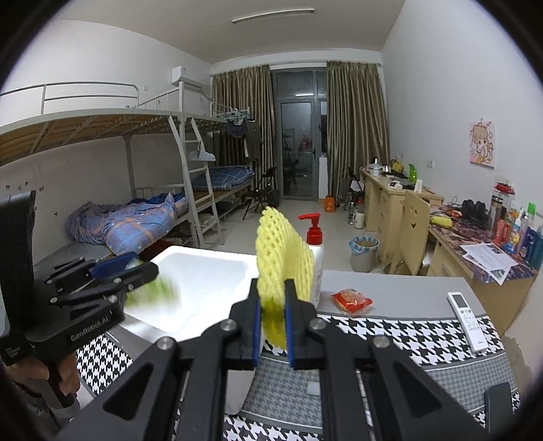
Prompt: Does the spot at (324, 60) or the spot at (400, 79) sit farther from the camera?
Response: the spot at (324, 60)

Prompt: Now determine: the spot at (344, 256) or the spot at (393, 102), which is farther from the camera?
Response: the spot at (393, 102)

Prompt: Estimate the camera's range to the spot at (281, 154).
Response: about 3.83 m

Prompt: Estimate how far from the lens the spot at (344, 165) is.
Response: about 3.39 m

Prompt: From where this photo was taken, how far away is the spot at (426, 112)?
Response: about 1.48 m

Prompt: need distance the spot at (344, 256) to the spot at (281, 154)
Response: about 2.56 m

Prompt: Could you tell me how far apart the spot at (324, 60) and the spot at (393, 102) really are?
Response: about 1.48 m

